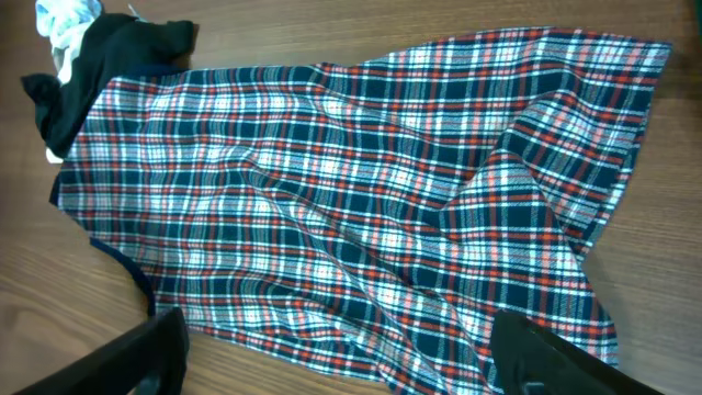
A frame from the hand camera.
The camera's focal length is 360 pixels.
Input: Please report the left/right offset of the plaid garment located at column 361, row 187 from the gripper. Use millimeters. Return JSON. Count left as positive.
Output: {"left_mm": -13}
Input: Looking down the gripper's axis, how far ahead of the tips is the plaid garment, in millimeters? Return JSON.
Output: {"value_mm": 301}
